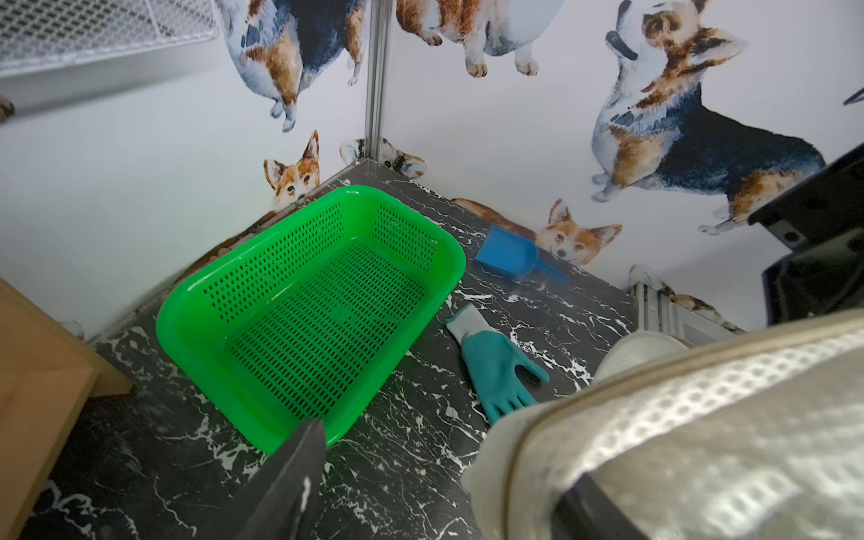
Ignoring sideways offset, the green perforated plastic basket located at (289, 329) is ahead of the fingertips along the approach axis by 30.3 cm.
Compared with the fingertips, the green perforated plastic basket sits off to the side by 20.0 cm left.
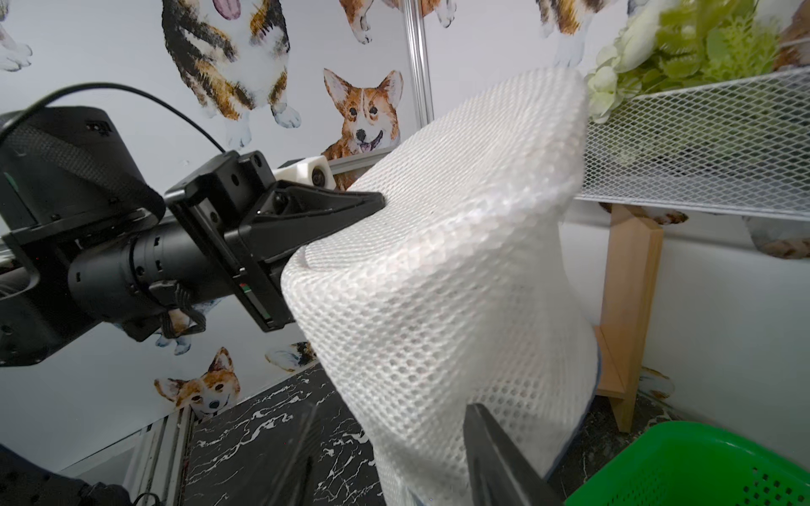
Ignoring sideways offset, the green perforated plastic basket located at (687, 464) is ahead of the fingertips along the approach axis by 13.2 cm.
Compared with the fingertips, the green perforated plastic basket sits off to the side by 33.8 cm right.
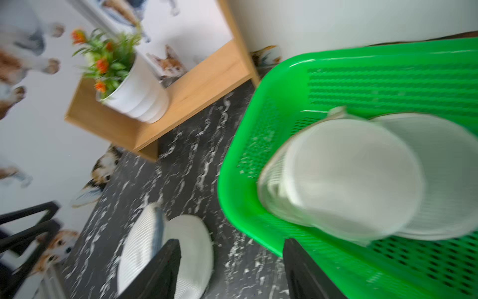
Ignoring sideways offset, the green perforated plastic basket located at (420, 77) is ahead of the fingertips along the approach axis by 16.6 cm.
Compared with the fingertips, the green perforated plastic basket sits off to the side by 23.5 cm right.
